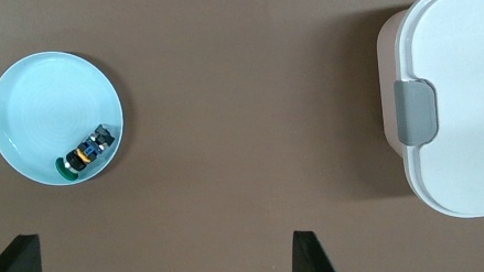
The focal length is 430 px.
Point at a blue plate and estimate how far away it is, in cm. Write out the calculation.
Position in the image: (50, 101)
Edges: (56, 52), (56, 184)
Size in pixels = 184 - 52 = 132 px
Real size ~ 18.2 cm
Depth = focal length * real size / size in pixels = 430 * 18.2 / 132 = 59.3 cm
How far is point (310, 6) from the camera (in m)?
0.56
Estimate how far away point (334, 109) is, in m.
0.57
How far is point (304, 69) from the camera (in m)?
0.57
